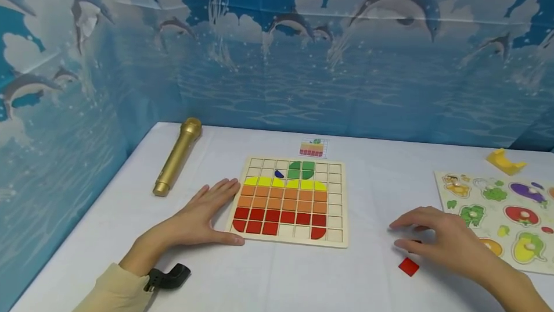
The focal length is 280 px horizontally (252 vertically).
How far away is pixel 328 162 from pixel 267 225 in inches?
8.43

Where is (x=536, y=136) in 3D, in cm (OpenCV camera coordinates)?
(59.7, -5.1, 61.5)

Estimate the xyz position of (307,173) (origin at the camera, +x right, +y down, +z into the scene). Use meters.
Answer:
(0.067, 0.041, 0.593)

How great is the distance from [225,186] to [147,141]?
0.26m

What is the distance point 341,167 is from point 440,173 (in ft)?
0.69

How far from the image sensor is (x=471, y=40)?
0.48 meters

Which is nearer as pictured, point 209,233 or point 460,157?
point 209,233

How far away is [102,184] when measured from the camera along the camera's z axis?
0.59 metres

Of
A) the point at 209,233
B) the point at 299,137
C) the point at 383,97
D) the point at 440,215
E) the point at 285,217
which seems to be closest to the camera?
the point at 440,215

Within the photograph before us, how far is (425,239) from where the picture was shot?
1.527 feet

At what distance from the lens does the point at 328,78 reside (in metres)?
0.57

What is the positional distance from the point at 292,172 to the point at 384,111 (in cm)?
26.0

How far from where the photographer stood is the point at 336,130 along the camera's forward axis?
0.69m

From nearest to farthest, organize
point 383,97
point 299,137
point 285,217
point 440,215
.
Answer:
point 440,215 < point 285,217 < point 383,97 < point 299,137

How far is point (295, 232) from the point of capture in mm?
492

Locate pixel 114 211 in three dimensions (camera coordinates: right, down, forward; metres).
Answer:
(-0.316, 0.120, 0.545)

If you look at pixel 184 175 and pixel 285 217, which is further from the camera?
pixel 184 175

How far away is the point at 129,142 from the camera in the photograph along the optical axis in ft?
2.15

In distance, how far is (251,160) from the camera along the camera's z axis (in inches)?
24.74

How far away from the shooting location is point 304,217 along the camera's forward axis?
1.683 feet

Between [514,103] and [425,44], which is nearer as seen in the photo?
[425,44]

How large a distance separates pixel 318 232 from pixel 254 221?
0.12m

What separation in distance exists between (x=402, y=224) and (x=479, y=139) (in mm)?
362
